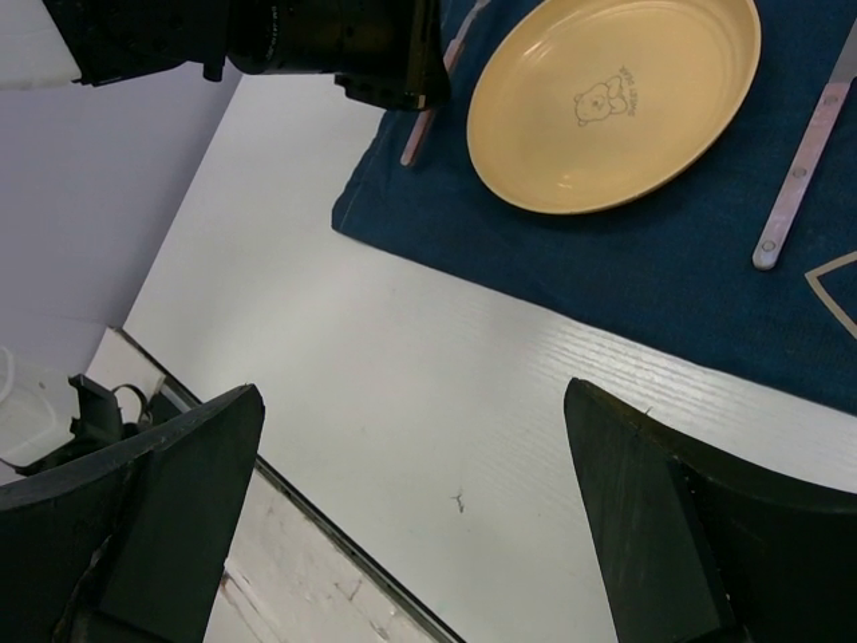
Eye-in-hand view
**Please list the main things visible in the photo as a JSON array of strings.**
["yellow plate", "knife with pink handle", "second utensil with pink handle", "dark blue cloth", "white table", "black gripper fingers", "black robotic equipment", "translucent white container"]

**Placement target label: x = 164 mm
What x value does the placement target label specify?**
The placement target label specifies an x value of 164 mm.

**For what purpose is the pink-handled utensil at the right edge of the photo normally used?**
It is normally used for cutting food.

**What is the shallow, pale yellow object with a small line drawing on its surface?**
A plate.

**Where does the knife near (x=804, y=148) sit, left or right, with respect to the gripper? Reply in plain English.**
Easy: right.

